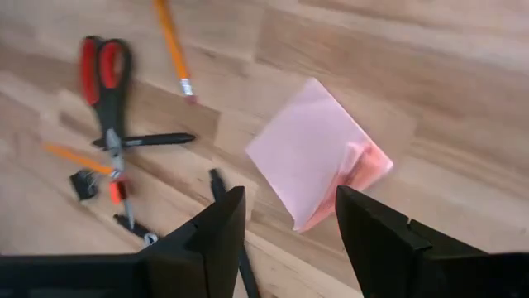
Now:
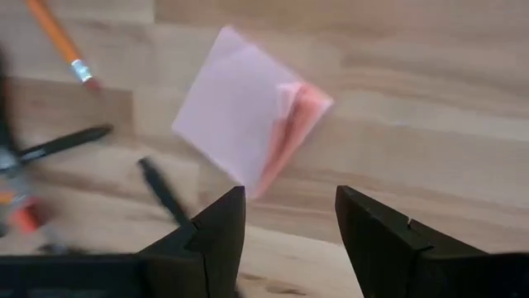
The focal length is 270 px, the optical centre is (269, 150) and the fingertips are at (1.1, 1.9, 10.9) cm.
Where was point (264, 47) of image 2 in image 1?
[344, 104]
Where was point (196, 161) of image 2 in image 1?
[257, 183]
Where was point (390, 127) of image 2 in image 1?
[449, 204]
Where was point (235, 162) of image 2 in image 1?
[291, 194]
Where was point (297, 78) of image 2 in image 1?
[365, 139]
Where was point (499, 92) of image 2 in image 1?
out of view
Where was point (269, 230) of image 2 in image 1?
[305, 262]
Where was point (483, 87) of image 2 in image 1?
out of view
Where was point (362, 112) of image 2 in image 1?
[422, 184]
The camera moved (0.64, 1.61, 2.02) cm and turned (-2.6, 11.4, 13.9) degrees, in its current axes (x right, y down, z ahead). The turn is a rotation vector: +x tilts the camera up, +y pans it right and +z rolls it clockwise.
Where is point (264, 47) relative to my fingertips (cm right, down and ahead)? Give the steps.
Match in image 1: (344, 104)
Lens distortion: small
Corrected for the turn = (344, 104) rotated by (2.6, -11.4, -13.9) degrees = (275, 83)
Parallax in y = 83 - 47 = 36 px
Pixels from centre = 83 - 150 = -67 px
Depth = (focal length · move down - pixels from centre · move ahead) / parallax = (270 · 1.61 - (-67) · 2.02) / 36 = (434.7 - (-135.34)) / 36 = 570.04 / 36 = 15.8 cm
Right of the camera = (x - centre x) · depth / focal length = (264 - 269) · 15.8 / 270 = -0.3 cm
Down from the camera = (y - centre y) · depth / focal length = (47 - 150) · 15.8 / 270 = -6.0 cm
Offset = (right, down, depth) - fingertips = (-0.3, -6.0, 15.8) - (1.1, 1.9, 10.9) = (-1.4, -7.9, 4.9) cm
Between the fingers? no
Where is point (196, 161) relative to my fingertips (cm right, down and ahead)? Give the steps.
Match in image 1: (257, 183)
Lens distortion: small
Corrected for the turn = (257, 183) rotated by (2.6, -11.4, -13.9) degrees = (210, 180)
Parallax in y = 180 - 161 = 19 px
Pixels from centre = 180 - 150 = 30 px
Depth = (focal length · move down - pixels from centre · move ahead) / parallax = (270 · 1.61 - 30 · 2.02) / 19 = (434.7 - 60.6) / 19 = 374.1 / 19 = 19.7 cm
Right of the camera = (x - centre x) · depth / focal length = (196 - 269) · 19.7 / 270 = -5.3 cm
Down from the camera = (y - centre y) · depth / focal length = (161 - 150) · 19.7 / 270 = 0.8 cm
Offset = (right, down, depth) - fingertips = (-5.3, 0.8, 19.7) - (1.1, 1.9, 10.9) = (-6.4, -1.1, 8.8) cm
Between the fingers? no
